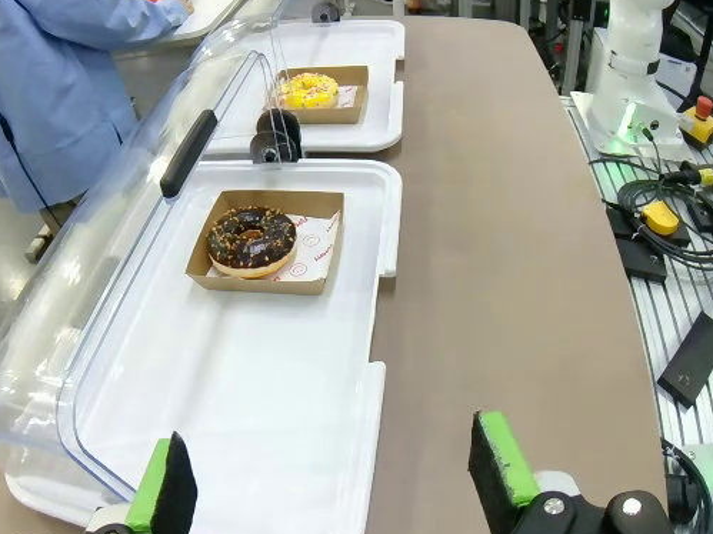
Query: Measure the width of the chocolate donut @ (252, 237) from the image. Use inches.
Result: Somewhere near 3.6 inches.
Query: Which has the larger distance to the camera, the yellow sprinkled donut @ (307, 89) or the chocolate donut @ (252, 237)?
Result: My answer is the yellow sprinkled donut.
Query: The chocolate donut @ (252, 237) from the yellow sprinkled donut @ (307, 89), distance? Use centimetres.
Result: 32.0 centimetres or so.
